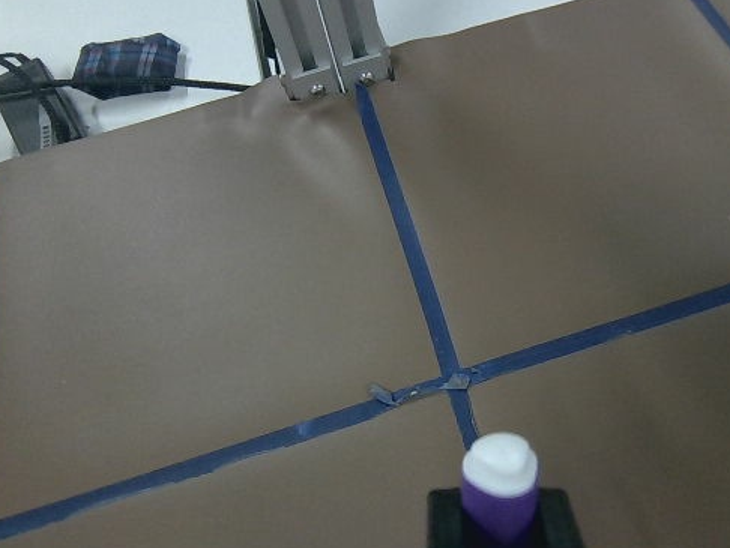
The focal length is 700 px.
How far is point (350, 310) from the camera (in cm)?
37.9
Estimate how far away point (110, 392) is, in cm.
36.8
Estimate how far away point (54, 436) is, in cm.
35.9
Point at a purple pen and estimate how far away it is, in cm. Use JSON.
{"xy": [500, 464], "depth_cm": 13.7}
